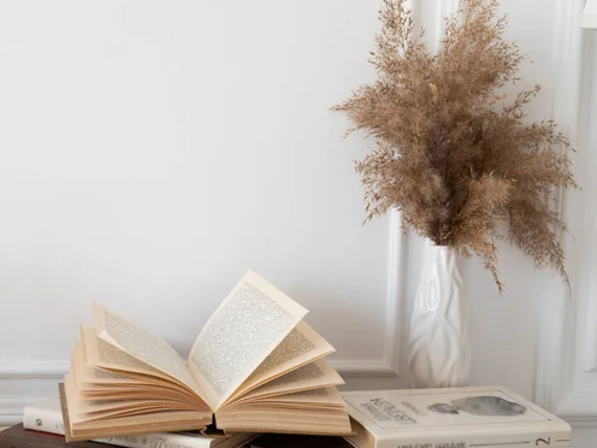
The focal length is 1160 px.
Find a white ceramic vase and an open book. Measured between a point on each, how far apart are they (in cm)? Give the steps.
White ceramic vase: at (439, 324), depth ≈ 117.3 cm
Open book: at (214, 375), depth ≈ 105.4 cm
Difference in the image plane ≈ 22.6 cm
Depth difference = 117.3 - 105.4 = 11.9 cm
Distance = √(difference in the image plane² + depth difference²) = √(22.6² + 11.9²) = 25.5 cm
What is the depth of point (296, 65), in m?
1.21
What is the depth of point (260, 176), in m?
1.22
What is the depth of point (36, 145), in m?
1.18
